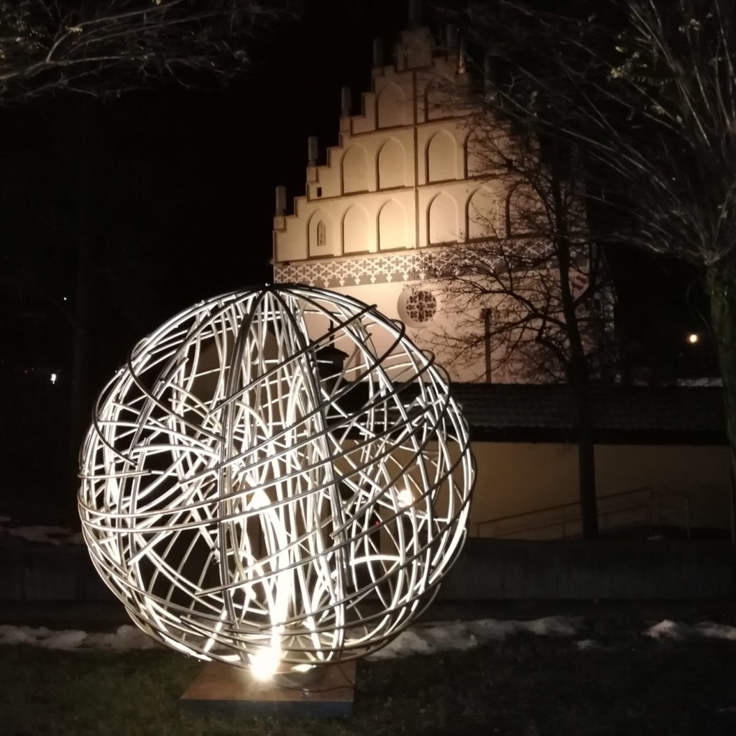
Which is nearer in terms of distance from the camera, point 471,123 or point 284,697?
point 284,697

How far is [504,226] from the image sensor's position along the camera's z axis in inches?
533

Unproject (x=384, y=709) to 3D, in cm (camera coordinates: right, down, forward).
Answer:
(11, 224, 547)

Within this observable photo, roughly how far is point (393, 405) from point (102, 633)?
3775 mm

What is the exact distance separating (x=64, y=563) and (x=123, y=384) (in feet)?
14.6

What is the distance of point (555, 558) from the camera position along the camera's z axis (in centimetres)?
903

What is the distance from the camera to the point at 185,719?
5.21 meters

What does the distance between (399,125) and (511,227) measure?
5.63m

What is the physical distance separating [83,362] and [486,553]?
7280 millimetres

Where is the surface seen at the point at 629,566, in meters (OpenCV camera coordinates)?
(2.83, 2.14, 9.01)

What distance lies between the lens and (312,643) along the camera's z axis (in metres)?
5.59

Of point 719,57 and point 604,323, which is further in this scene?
point 604,323

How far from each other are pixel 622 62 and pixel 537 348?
476 cm

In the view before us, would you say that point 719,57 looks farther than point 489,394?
No

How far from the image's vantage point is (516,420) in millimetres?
12633

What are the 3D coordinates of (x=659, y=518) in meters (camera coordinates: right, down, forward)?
(4.30, 2.22, 12.28)

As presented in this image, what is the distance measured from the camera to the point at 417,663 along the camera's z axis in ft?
21.3

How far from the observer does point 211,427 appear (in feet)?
20.3

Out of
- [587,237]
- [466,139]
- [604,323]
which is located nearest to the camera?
[587,237]

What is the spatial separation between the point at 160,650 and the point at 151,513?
8.98 ft

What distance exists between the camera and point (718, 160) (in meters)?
7.72

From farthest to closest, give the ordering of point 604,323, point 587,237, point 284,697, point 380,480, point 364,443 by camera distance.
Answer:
point 604,323 > point 587,237 > point 380,480 > point 284,697 > point 364,443

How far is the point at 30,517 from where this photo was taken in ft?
43.6
